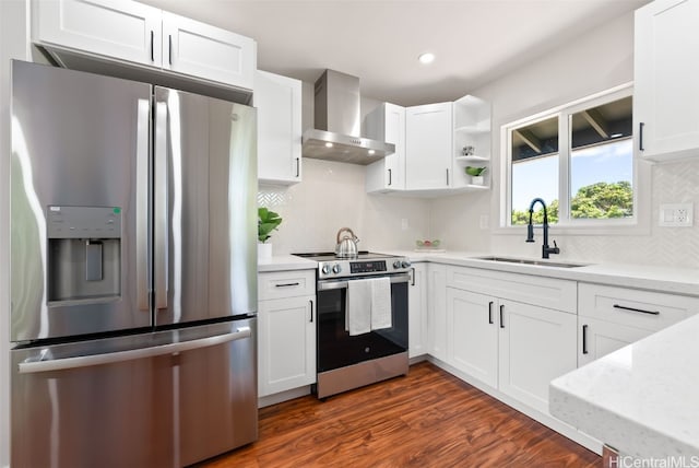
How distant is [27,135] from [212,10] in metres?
1.25

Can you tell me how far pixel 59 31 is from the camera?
1.36m

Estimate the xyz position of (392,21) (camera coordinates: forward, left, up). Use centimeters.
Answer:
(192, -28, 136)

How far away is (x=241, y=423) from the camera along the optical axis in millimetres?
1540

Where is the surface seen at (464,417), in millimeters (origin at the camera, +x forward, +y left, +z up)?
(1807, -694, -1102)

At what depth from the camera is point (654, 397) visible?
36 centimetres

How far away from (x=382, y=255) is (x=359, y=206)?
74cm

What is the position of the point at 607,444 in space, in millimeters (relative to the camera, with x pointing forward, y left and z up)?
(345, -297, -242)

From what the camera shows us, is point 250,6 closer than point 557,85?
Yes

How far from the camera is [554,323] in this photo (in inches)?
64.7

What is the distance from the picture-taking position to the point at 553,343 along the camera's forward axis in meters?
1.65

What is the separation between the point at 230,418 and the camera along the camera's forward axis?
4.95ft

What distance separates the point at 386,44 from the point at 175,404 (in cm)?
252

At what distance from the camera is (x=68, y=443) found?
3.96 feet

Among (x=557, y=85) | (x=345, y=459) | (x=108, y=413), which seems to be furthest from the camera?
(x=557, y=85)

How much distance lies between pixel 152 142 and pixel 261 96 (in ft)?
3.30

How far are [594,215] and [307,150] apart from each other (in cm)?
218

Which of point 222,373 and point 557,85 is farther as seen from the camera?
point 557,85

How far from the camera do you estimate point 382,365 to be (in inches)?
87.0

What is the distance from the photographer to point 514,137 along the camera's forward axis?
8.70 ft

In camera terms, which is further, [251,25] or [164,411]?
[251,25]

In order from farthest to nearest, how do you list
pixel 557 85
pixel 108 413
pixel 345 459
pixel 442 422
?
pixel 557 85 → pixel 442 422 → pixel 345 459 → pixel 108 413

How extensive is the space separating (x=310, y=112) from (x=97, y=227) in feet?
6.54
